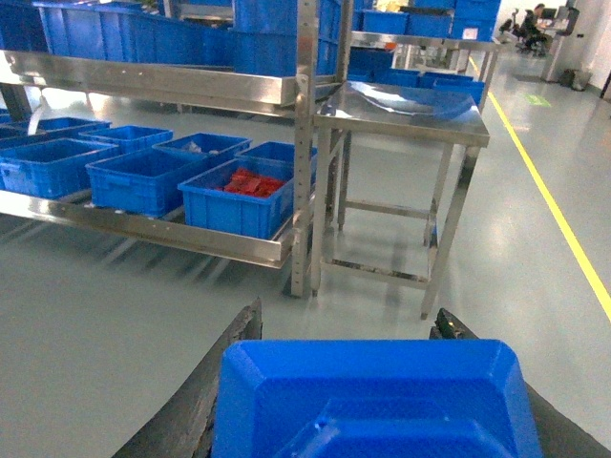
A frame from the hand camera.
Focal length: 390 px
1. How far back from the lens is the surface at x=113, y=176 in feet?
Approx. 4.8 feet.
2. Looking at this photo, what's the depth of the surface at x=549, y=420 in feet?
Approx. 0.2 feet.
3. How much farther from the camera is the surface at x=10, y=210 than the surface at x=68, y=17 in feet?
Approx. 1.2 feet.
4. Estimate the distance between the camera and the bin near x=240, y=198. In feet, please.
Approx. 4.3 feet.
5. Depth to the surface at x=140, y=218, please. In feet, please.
Approx. 4.8 feet.
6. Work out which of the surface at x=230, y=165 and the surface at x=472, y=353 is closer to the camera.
The surface at x=472, y=353.
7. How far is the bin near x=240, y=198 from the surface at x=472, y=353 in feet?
Approx. 4.3 feet.
